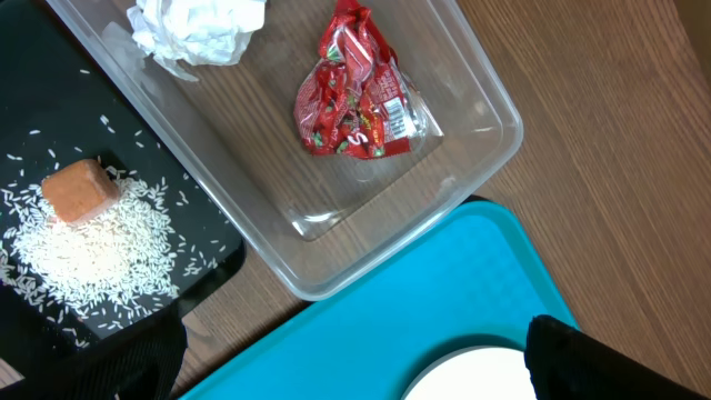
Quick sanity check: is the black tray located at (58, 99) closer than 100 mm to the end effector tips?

no

